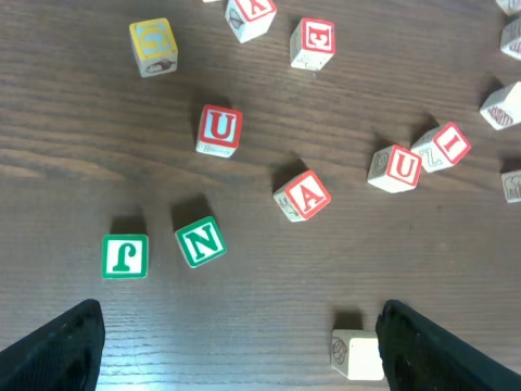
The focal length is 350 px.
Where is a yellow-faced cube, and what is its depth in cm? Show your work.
Location: (154, 47)
Opposite edges: (134, 52), (175, 41)
Size in the image = sqrt((175 - 134)^2 + (52 - 41)^2) = 42 px
Physical size ≈ 3.2 cm
Depth = focal length * physical size / size in the image = 350 * 3.2 / 42 = 26.7 cm
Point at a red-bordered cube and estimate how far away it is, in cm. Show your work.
Location: (395, 164)
Opposite edges: (373, 162), (418, 177)
Size in the image = sqrt((418 - 373)^2 + (177 - 162)^2) = 47 px
Physical size ≈ 3.9 cm
Depth = focal length * physical size / size in the image = 350 * 3.9 / 47 = 29.0 cm
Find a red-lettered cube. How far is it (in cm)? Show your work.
Location: (221, 120)
Opposite edges: (214, 155), (224, 107)
Size in the image = sqrt((224 - 214)^2 + (155 - 107)^2) = 49 px
Physical size ≈ 3.8 cm
Depth = focal length * physical size / size in the image = 350 * 3.8 / 49 = 27.1 cm
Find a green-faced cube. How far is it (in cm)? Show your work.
Location: (200, 239)
Opposite edges: (181, 251), (221, 233)
Size in the image = sqrt((221 - 181)^2 + (251 - 233)^2) = 44 px
Physical size ≈ 3.1 cm
Depth = focal length * physical size / size in the image = 350 * 3.1 / 44 = 24.7 cm
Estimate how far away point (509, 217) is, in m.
0.352
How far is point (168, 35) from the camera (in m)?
0.269
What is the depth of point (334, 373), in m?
0.294
